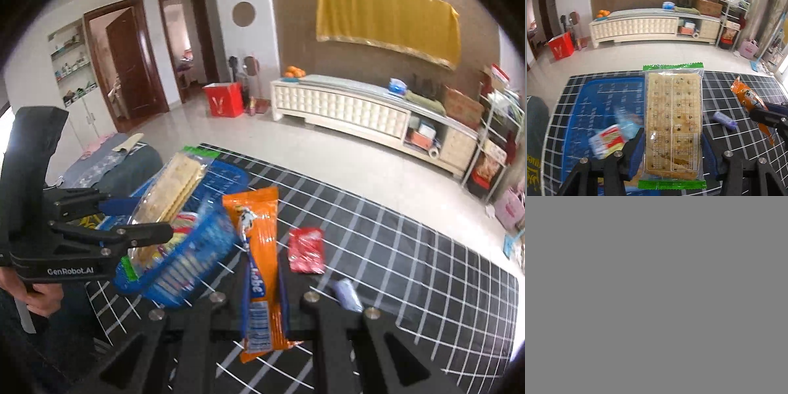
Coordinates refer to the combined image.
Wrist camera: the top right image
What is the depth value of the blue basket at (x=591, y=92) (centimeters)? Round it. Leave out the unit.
24

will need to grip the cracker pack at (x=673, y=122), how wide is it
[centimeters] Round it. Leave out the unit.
5

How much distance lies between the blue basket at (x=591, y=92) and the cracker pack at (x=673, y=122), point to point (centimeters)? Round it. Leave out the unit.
24

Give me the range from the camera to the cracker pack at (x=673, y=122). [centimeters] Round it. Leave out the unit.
11

